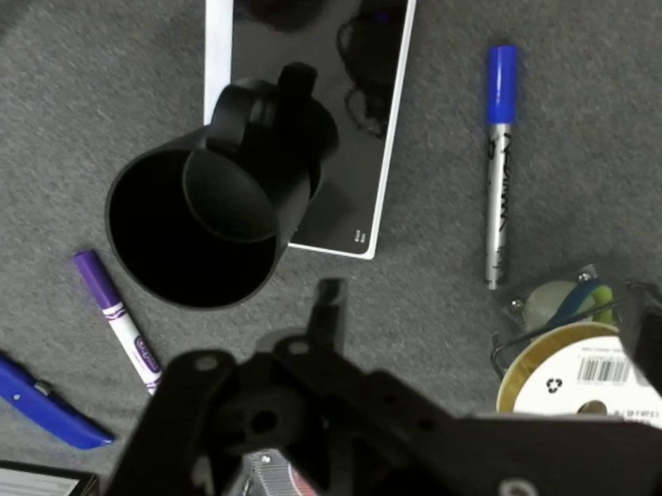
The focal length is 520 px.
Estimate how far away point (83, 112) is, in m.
0.34
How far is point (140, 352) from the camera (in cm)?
40.8
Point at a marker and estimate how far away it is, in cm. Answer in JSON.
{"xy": [501, 68], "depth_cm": 31.1}
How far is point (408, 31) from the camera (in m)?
0.31
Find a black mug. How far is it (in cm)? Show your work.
Position in the image: (207, 203)
Edges: (131, 275), (332, 119)
Apparent size = sqrt((332 - 131)**2 + (275 - 119)**2) = 254 px
Physical size ~ 15.1 cm
Distance = focal length * physical size / apparent size = 520 * 15.1 / 254 = 30.9 cm
